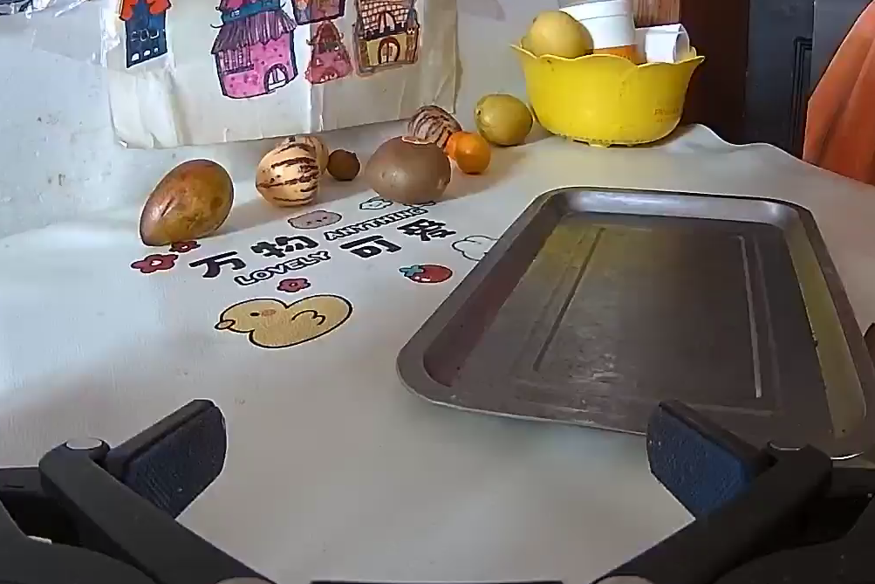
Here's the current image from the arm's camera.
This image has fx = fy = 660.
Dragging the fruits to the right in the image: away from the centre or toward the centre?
toward the centre
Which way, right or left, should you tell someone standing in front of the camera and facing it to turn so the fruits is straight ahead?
right
